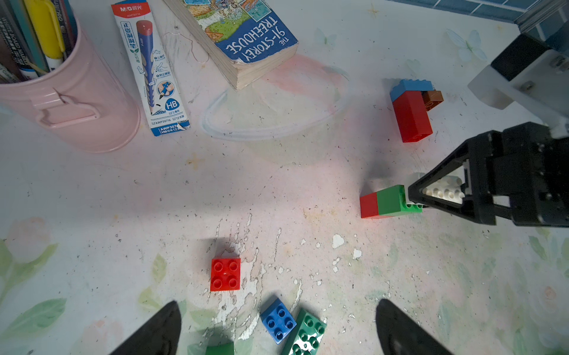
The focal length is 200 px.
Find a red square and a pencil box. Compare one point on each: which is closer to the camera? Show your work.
Red square: at (226, 268), depth ≈ 22.2 cm
Pencil box: at (157, 84), depth ≈ 26.9 cm
Depths: 22.2 < 26.9
Closer to the camera: red square
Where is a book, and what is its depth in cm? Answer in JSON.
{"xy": [240, 31], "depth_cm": 29.6}
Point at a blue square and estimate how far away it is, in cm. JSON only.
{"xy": [277, 319], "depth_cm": 24.2}
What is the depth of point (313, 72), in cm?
34.8
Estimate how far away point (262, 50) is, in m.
0.296
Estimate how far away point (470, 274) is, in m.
0.337
